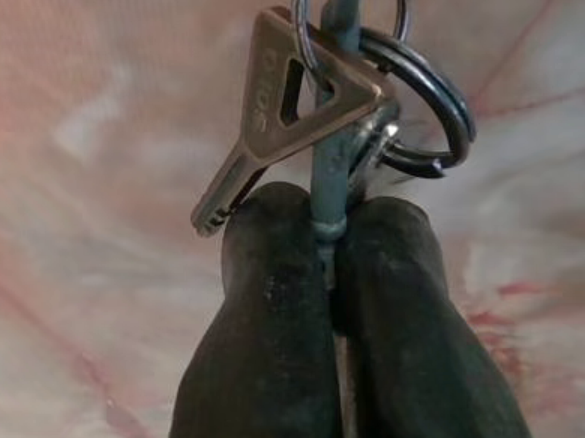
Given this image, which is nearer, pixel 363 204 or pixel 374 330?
pixel 374 330

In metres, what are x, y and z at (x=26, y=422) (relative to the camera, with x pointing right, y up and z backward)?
(-0.144, -0.110, -0.328)

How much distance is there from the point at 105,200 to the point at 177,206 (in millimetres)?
19

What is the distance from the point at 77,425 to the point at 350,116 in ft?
1.019

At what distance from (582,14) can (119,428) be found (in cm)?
31.5

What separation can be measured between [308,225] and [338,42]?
0.088ft

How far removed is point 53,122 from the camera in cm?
13.8

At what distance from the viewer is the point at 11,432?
34.3 centimetres

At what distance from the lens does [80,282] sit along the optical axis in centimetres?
20.0

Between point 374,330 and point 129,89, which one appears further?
point 129,89

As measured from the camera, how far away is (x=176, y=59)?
0.123 metres

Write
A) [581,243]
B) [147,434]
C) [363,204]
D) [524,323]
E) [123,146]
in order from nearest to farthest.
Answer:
[363,204], [123,146], [581,243], [524,323], [147,434]

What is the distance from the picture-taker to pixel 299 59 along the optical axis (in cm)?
8.9

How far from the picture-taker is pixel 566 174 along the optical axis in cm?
16.1

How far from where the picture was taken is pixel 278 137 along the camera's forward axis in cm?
9.5

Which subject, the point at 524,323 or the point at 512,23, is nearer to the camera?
the point at 512,23

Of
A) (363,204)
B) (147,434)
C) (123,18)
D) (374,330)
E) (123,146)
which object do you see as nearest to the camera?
(374,330)

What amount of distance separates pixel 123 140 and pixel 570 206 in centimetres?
12.3

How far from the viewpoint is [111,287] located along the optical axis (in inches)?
7.99

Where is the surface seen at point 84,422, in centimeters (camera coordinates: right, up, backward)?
(-11.3, -11.0, -33.0)

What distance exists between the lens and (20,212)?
0.166 meters

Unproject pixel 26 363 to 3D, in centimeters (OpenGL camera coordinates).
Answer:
(-11.3, -6.2, -25.7)

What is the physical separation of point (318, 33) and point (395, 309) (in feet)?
0.145
